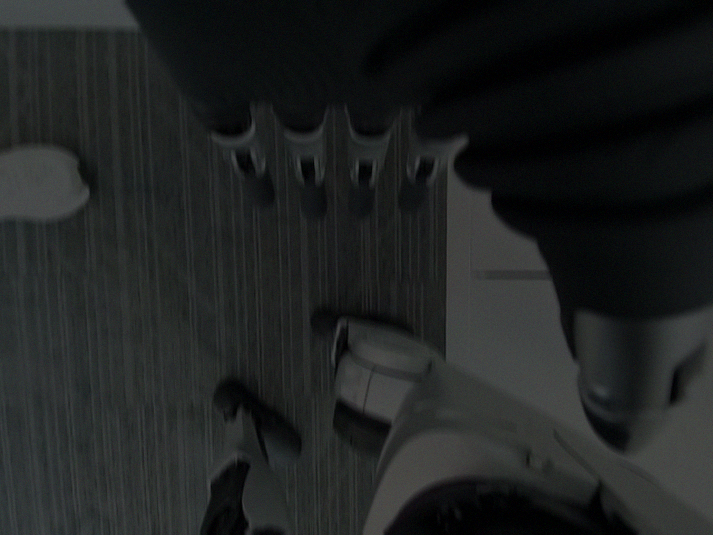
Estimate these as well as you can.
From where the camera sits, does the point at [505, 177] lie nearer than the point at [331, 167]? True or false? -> true
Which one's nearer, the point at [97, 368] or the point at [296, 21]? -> the point at [296, 21]
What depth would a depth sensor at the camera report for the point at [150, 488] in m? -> 0.639 meters
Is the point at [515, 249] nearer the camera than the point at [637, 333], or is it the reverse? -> the point at [637, 333]
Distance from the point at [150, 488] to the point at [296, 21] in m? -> 0.809 meters
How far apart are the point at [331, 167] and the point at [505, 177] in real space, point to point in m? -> 0.606 meters
